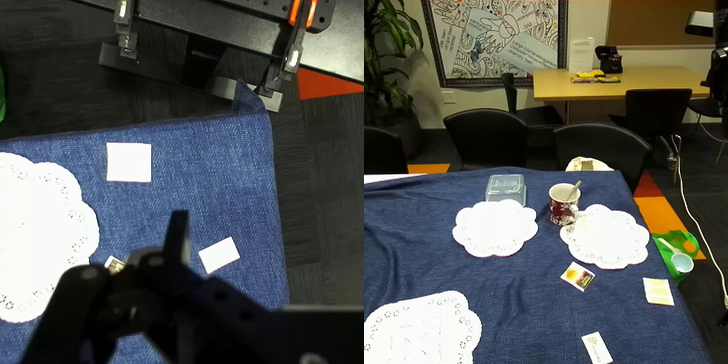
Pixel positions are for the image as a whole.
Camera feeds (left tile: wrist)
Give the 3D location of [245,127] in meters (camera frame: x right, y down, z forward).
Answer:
(0.098, -0.085, 0.570)

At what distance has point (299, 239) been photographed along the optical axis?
4.517ft

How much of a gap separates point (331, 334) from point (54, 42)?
4.371 feet

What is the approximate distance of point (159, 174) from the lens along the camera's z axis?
1.873 ft

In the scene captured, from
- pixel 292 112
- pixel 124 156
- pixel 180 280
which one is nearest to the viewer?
pixel 180 280

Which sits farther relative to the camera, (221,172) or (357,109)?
(357,109)

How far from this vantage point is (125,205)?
0.57 metres

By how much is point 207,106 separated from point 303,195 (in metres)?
0.49

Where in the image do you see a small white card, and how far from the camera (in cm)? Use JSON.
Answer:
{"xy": [219, 255], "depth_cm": 58.4}

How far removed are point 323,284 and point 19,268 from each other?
1171 millimetres

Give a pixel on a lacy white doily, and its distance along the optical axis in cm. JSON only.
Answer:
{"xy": [5, 237], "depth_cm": 56.6}

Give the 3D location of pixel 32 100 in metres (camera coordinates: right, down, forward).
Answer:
(-0.481, -0.265, 1.255)

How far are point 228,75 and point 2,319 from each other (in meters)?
1.03

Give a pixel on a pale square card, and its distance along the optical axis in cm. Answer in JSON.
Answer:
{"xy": [128, 163], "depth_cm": 56.8}

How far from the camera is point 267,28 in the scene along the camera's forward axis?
580 millimetres

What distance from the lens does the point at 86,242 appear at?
1.878ft

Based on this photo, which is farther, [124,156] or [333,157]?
[333,157]

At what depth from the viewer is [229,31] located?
57.8 cm

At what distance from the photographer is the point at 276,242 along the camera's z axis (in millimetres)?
586

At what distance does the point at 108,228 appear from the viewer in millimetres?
574
